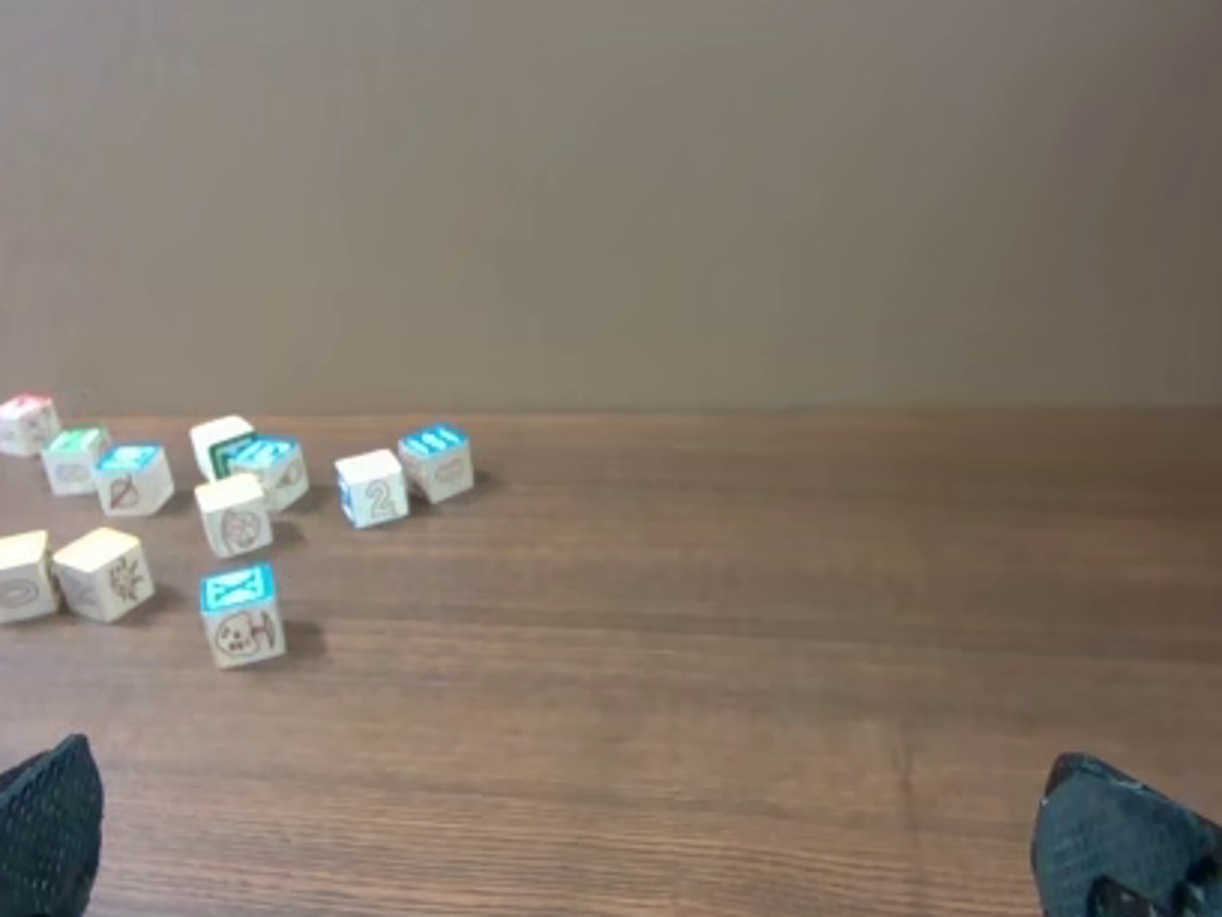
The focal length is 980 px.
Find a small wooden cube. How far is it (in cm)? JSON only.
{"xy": [103, 570], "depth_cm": 44.7}
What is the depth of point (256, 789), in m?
0.35
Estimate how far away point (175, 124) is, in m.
0.60
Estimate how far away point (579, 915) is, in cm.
29.5
